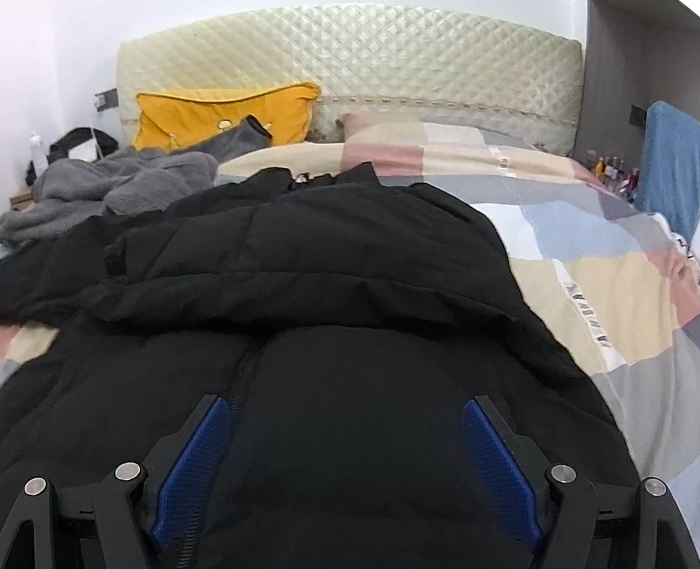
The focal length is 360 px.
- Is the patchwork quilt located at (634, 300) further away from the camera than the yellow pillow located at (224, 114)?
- No
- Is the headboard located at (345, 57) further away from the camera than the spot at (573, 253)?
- Yes
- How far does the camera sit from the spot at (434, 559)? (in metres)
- About 0.125 m.
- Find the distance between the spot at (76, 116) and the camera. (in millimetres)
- I'd estimate 1149 mm.
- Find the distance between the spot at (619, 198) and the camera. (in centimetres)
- Roughly 74.8 cm from the viewpoint.
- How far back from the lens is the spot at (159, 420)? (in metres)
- Somewhere near 0.185 m.
